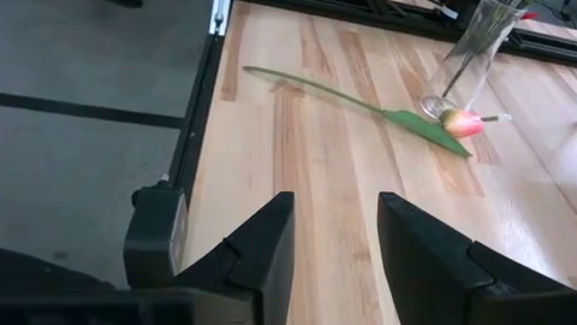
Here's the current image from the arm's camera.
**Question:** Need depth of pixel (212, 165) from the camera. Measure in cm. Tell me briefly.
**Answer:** Estimated at 33.4 cm.

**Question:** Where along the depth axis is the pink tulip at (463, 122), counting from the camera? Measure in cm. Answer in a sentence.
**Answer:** It's roughly 40.5 cm from the lens.

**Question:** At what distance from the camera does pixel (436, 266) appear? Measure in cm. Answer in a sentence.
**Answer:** It's about 6.7 cm away.

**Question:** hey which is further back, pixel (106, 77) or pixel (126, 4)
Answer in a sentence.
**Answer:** It would be pixel (126, 4).

